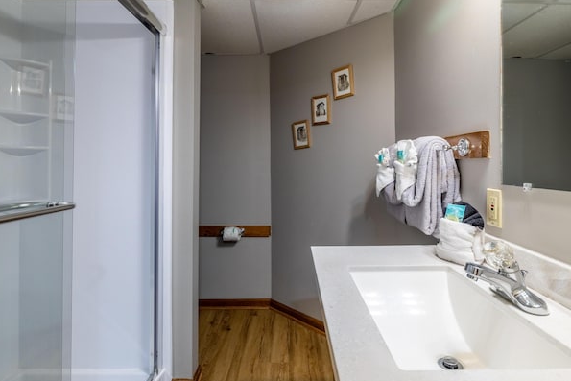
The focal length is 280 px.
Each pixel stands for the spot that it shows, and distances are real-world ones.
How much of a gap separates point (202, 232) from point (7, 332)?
1309 millimetres

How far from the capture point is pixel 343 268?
3.02ft

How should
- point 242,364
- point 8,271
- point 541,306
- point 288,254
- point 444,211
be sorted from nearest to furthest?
1. point 541,306
2. point 444,211
3. point 8,271
4. point 242,364
5. point 288,254

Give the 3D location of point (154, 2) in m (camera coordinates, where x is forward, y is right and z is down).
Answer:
(1.50, -0.73, -1.04)

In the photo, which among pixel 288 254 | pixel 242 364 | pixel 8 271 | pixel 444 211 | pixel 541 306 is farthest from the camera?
pixel 288 254

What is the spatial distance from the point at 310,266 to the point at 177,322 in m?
1.00

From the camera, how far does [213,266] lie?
2480 millimetres

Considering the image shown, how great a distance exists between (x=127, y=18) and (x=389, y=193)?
66.4 inches

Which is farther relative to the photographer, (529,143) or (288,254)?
(288,254)

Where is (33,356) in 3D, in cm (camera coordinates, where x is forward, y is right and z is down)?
(138, -126, 83)

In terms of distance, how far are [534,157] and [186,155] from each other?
1456 mm

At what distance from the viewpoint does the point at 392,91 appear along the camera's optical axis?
174 cm

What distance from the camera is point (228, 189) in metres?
2.46

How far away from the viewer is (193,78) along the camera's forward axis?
154cm

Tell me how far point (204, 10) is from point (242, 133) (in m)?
0.97

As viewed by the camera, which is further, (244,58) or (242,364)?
(244,58)

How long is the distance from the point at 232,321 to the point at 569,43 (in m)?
2.40

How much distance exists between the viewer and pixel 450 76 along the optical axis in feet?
3.88

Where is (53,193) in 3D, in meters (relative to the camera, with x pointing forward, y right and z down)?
(1.21, -1.03, 0.01)

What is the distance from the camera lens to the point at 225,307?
8.11 feet

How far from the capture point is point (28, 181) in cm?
124

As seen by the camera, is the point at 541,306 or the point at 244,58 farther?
the point at 244,58

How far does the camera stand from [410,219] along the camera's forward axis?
124 cm
